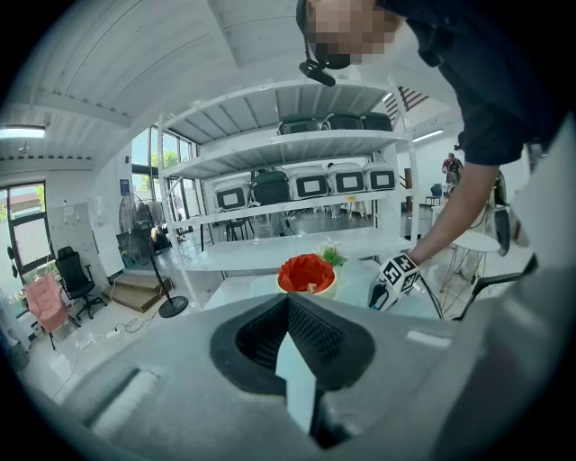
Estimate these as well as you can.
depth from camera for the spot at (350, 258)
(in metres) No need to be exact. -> 0.78 metres, roughly.
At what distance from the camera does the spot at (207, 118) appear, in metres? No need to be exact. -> About 0.84 metres from the camera.
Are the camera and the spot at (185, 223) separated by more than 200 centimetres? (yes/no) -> no
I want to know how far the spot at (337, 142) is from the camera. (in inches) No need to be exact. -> Around 34 inches.
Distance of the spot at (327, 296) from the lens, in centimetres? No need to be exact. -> Around 31 centimetres.
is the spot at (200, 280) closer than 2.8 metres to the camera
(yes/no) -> yes
